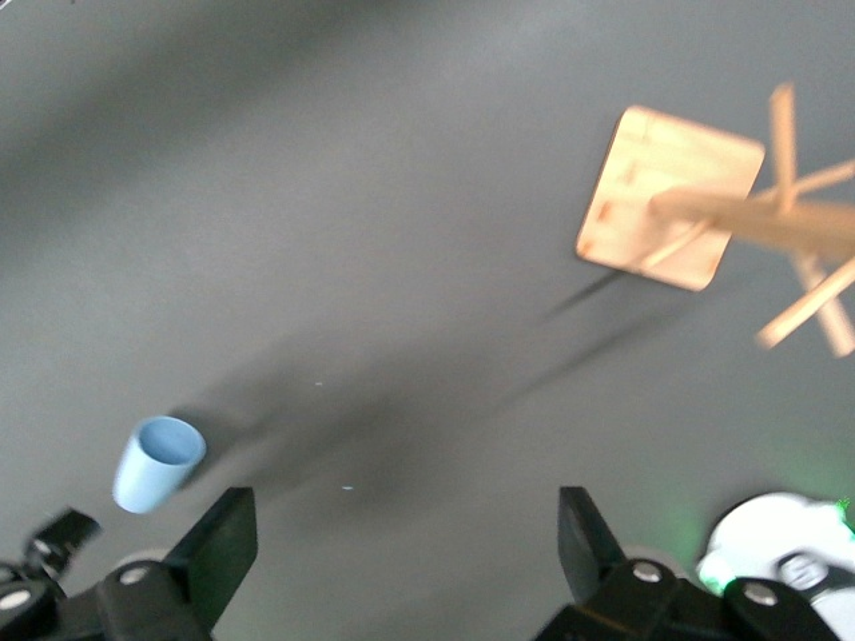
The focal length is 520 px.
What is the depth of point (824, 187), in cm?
56.1
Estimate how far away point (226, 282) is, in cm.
59.8
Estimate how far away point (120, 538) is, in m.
0.706
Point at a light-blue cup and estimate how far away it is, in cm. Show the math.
Pixel: (164, 450)
Edges: (119, 505), (186, 422)
Size in the image = sqrt((186 - 119)**2 + (505 - 422)**2) = 107 px
Physical size ~ 11.8 cm
Distance = focal length * physical size / size in the image = 520 * 11.8 / 107 = 57.3 cm
